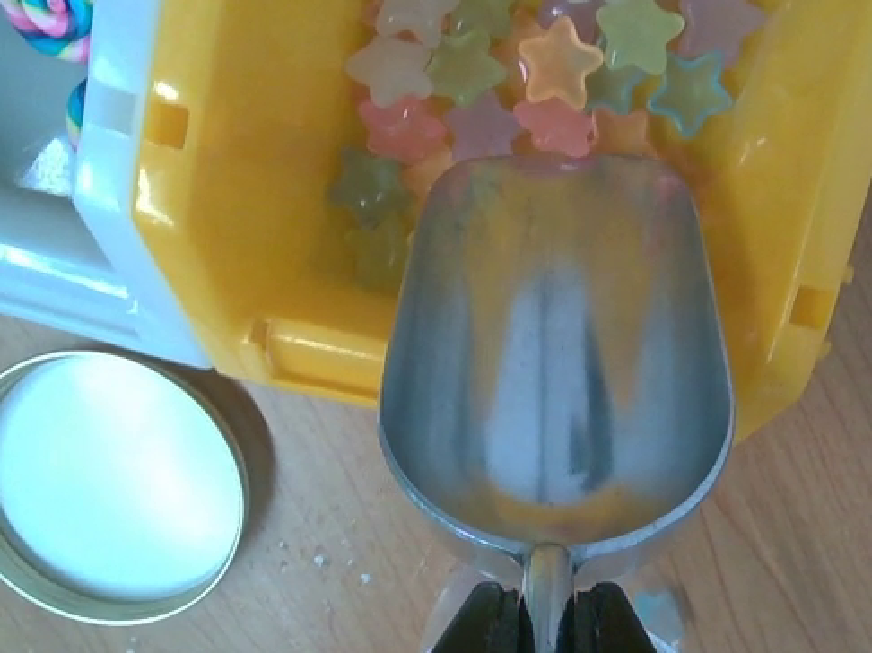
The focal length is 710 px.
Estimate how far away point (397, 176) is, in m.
0.183
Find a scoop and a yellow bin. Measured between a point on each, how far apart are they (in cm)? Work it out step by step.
Scoop: at (555, 408), depth ≈ 11.3 cm
Yellow bin: at (248, 122), depth ≈ 13.1 cm
Gap in the image plane ≈ 7.7 cm
Depth gap = 13.1 - 11.3 = 1.8 cm
Total distance = sqrt(gap in the image plane^2 + depth gap^2) = sqrt(7.7^2 + 1.8^2) = 7.9 cm
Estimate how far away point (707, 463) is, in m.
0.106
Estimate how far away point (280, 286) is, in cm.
16.5
